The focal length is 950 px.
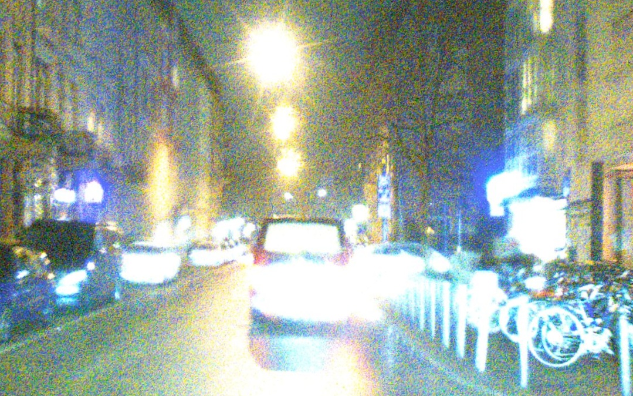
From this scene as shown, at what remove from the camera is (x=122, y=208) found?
49204 millimetres

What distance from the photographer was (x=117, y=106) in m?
47.7

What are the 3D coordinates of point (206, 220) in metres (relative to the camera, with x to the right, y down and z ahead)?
(-8.32, 1.62, 71.56)

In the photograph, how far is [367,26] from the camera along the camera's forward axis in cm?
3019

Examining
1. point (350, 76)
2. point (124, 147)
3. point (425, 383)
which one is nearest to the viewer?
point (425, 383)

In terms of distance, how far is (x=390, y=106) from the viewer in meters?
32.1

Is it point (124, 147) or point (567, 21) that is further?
point (124, 147)

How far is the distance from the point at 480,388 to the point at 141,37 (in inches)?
1842

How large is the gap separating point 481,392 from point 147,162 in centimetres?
4877

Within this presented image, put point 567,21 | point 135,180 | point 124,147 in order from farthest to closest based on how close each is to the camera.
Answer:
point 135,180 → point 124,147 → point 567,21

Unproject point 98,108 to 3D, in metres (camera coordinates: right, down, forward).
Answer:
(-9.86, -3.86, 43.14)

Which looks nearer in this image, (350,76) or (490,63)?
(350,76)

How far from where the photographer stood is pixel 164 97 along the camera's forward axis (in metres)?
64.3

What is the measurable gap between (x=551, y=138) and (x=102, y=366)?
3107 cm

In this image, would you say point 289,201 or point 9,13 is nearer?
point 289,201

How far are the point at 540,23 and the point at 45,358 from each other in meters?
31.4

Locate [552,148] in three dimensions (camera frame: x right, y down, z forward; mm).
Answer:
(9826, -1962, 39464)

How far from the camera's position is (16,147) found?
99.1 feet

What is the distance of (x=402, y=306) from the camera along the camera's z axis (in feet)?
76.8

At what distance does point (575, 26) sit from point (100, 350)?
2580cm

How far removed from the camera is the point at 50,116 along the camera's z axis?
99.7 feet

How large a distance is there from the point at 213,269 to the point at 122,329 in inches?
1531

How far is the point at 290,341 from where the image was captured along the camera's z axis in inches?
635
